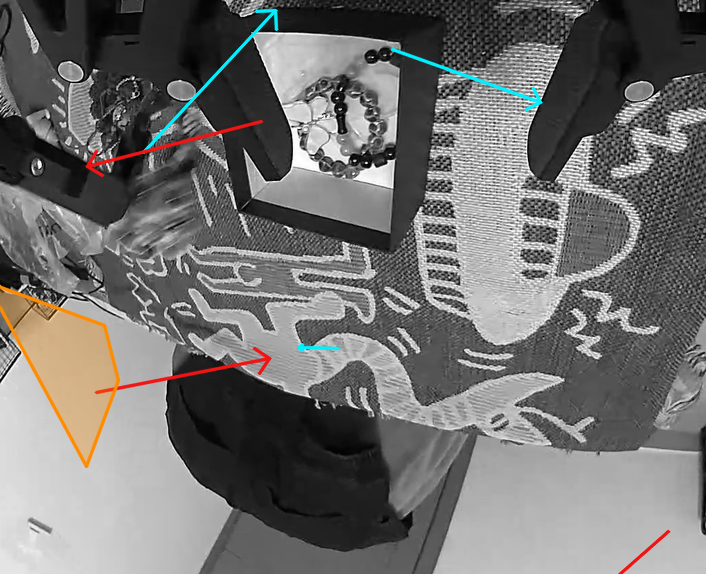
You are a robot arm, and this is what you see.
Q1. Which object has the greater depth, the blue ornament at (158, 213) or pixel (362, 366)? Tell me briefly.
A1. The farther one is pixel (362, 366).

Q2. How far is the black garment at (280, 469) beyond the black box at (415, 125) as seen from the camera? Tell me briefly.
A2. Looks like 442 mm.

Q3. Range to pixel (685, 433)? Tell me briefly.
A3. It's roughly 1291 mm from the lens.

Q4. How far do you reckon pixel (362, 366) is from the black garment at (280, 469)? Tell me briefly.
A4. My estimate is 317 mm.

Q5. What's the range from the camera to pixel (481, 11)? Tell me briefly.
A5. Pixel (481, 11) sits about 164 mm away.

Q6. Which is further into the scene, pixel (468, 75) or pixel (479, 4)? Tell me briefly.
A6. It's pixel (468, 75).

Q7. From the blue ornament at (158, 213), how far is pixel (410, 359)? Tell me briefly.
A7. The distance is about 290 mm.

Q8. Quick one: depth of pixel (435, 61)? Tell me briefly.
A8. Its depth is about 182 mm.

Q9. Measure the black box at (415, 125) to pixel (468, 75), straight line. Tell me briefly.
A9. That's roughly 46 mm.

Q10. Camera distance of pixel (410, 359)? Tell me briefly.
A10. 391 mm, roughly.

